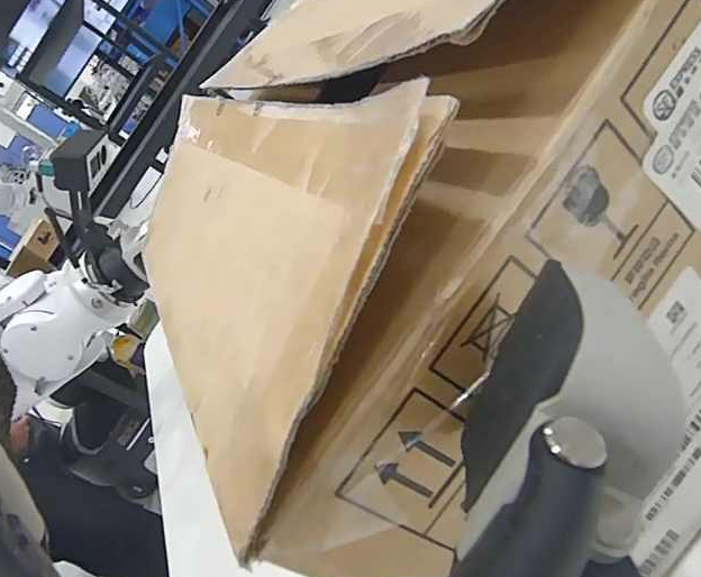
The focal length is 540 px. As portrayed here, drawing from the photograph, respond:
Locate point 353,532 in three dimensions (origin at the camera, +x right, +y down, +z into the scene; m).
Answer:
(0.000, 0.066, 0.153)

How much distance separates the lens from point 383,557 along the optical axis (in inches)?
6.28

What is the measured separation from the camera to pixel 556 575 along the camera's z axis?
70mm

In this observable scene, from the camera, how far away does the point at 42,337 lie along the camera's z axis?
47.7 centimetres

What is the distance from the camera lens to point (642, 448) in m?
0.085

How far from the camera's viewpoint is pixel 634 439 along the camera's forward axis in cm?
8.4

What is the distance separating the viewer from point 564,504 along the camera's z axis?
7.3cm

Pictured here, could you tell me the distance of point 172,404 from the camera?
592 mm

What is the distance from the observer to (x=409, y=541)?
0.160 metres

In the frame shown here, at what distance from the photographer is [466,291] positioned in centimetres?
13.9
